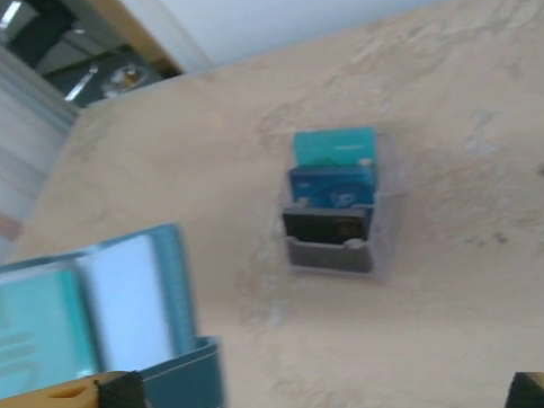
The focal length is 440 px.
1. Does going left move the gripper away from the teal card at (14,331)? (yes/no)
no
2. What horizontal direction, left or right, takes the teal card at (14,331) to the small tray at (329,256) in this picture?
right
3. In the photo, compared with the small tray at (329,256), is the teal card at (14,331) down or up?
down
4. Tell me whether the teal card at (14,331) has to head closer to the camera or farther from the camera to reach the small tray at (329,256).
farther
